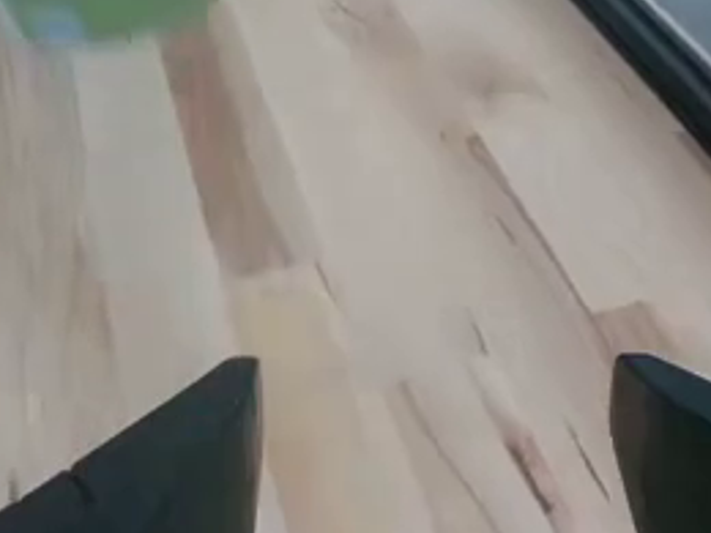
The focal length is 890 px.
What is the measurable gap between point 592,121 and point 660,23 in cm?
8.2

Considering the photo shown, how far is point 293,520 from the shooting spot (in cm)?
28.2

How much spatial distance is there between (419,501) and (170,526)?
8.86 inches

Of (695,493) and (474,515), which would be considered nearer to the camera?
(695,493)

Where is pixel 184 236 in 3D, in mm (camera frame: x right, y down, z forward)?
(-70, -13, 365)

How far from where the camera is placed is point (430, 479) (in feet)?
0.959

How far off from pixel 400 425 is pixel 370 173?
13.0 centimetres

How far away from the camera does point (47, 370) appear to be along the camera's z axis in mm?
320

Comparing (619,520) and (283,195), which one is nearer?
(619,520)

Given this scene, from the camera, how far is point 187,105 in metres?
0.424

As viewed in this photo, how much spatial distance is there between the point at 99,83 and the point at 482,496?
10.87 inches

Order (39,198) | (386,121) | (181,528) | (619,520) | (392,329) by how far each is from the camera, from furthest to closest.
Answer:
1. (386,121)
2. (39,198)
3. (392,329)
4. (619,520)
5. (181,528)

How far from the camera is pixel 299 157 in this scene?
0.400 meters

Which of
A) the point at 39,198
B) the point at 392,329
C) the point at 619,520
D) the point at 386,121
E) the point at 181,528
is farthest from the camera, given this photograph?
the point at 386,121

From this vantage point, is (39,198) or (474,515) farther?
(39,198)

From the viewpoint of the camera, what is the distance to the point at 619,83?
1.446 feet

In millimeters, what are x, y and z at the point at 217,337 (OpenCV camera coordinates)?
(-51, 26, 330)

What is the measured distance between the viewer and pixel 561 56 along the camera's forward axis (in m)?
0.455

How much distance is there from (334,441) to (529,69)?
235 mm

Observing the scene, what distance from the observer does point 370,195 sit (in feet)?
1.258

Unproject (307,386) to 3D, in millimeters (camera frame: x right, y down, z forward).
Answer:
(-17, 42, 317)

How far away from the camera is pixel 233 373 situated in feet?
0.333

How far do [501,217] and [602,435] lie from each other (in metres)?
0.108
